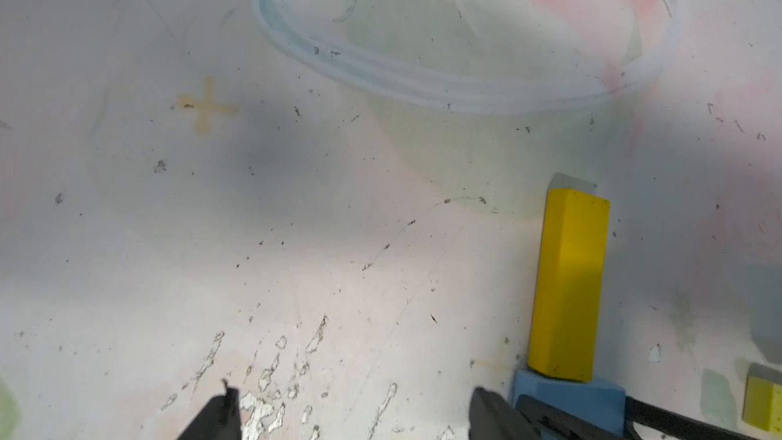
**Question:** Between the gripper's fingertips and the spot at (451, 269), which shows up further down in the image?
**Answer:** The gripper's fingertips

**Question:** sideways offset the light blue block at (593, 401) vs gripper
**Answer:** Right: 11.7 cm

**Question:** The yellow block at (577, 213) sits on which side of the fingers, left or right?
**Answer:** Right

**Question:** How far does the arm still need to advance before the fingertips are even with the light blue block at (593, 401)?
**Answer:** About 6.2 cm

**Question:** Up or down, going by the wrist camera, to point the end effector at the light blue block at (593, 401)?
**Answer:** Down

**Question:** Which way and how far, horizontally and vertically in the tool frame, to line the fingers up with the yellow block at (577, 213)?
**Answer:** Right: 11.7 cm; down: 2.2 cm

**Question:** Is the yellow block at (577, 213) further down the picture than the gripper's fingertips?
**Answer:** No

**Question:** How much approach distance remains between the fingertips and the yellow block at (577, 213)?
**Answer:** About 11.3 cm

